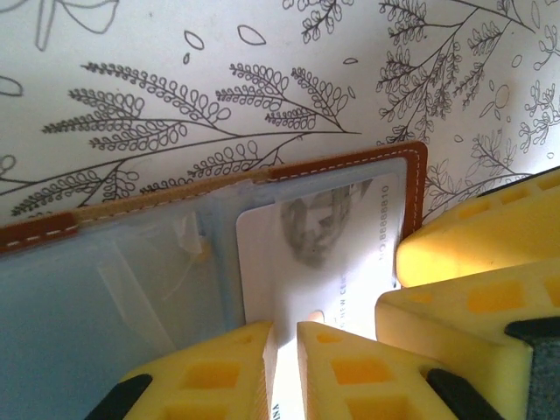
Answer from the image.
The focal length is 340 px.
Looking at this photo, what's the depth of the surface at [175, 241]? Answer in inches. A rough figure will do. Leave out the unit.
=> 3
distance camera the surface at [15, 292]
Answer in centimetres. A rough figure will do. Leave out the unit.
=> 6
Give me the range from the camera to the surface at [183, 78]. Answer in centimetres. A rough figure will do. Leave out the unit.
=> 7
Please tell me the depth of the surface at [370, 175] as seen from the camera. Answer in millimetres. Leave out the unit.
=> 99
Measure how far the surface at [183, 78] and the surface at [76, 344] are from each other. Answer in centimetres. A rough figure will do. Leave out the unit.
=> 6
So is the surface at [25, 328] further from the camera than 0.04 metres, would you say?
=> Yep
